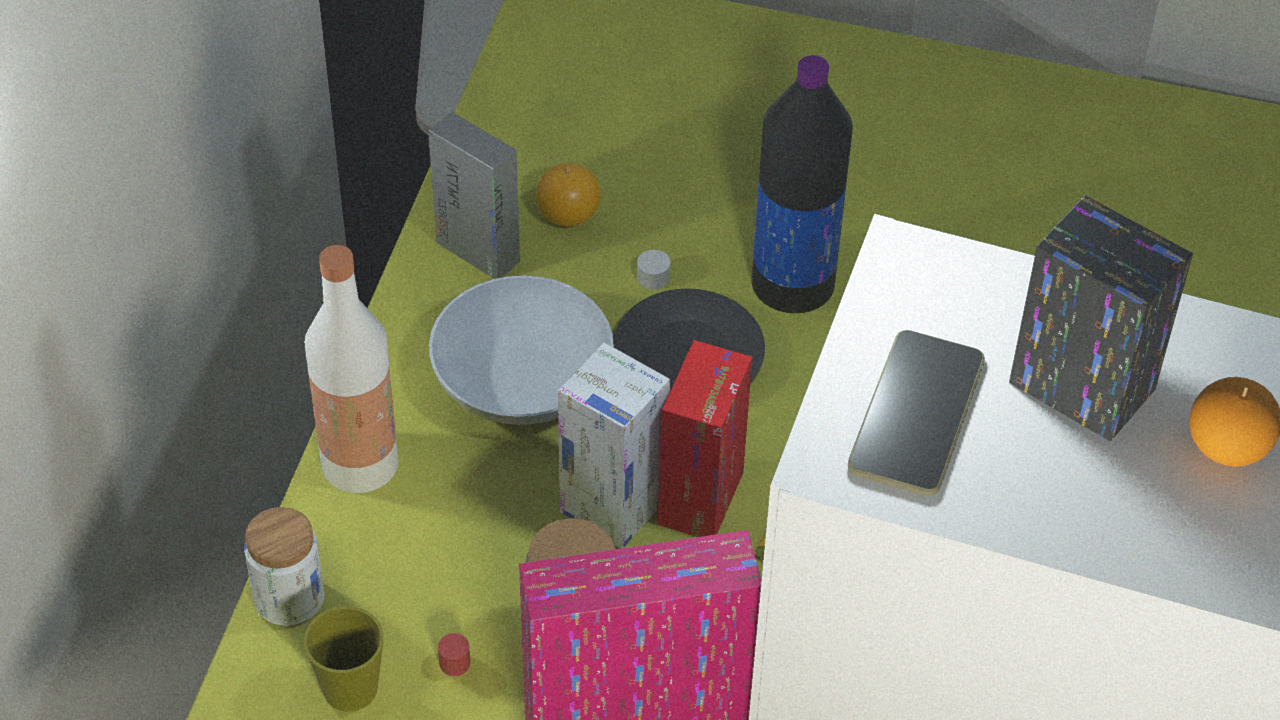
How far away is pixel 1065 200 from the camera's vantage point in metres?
2.70

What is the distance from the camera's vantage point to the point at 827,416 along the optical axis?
1.93 meters

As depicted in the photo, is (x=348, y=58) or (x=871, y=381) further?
(x=348, y=58)

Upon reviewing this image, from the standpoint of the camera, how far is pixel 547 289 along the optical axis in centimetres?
254.7

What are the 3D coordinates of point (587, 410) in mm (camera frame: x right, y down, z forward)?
(-48, 46, 2266)

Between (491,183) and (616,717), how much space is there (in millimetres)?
615

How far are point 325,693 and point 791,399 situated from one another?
0.57 m

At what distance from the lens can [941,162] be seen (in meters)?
2.73

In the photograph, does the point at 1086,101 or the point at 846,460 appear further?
the point at 1086,101

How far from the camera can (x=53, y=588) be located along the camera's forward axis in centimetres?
261.3

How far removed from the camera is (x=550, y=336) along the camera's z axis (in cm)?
255.1

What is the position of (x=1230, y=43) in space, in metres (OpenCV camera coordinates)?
(0.668, -0.358, 2.814)

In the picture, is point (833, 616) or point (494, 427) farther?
point (494, 427)

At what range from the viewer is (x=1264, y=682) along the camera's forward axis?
6.100ft

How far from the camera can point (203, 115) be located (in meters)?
2.76

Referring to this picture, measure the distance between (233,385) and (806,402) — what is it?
1294mm

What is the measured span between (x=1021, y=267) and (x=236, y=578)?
4.988ft
